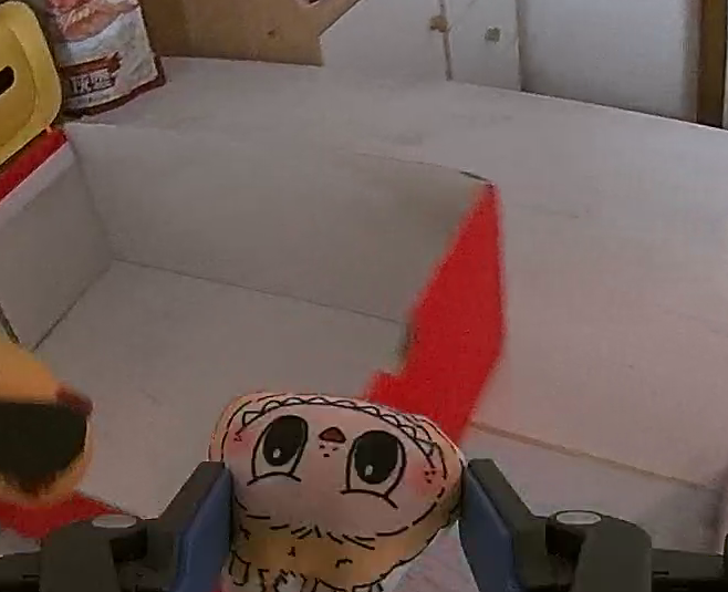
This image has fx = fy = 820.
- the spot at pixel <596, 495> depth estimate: 37cm.
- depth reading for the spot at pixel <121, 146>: 48cm.
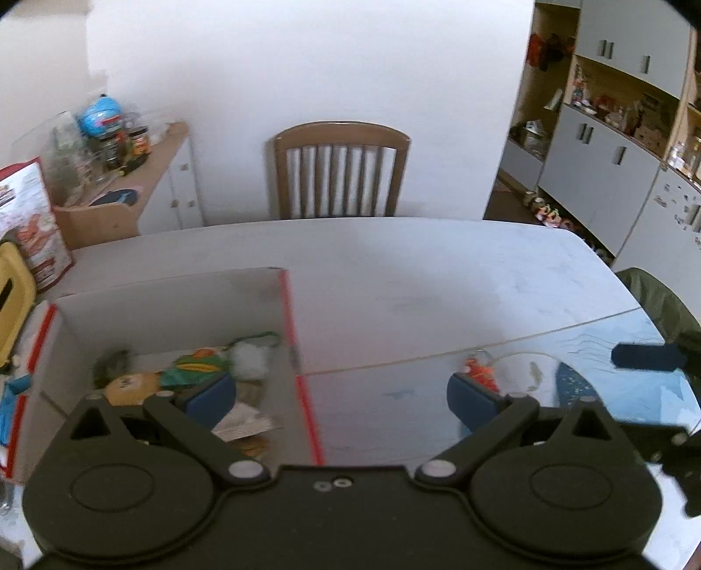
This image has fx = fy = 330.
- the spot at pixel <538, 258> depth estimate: 56cm.
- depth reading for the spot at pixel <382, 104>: 103cm.
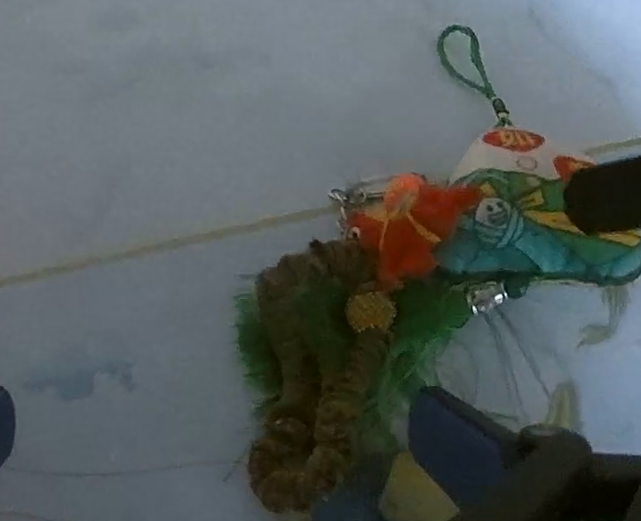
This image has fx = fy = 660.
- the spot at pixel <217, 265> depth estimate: 22cm.
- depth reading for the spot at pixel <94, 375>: 19cm.
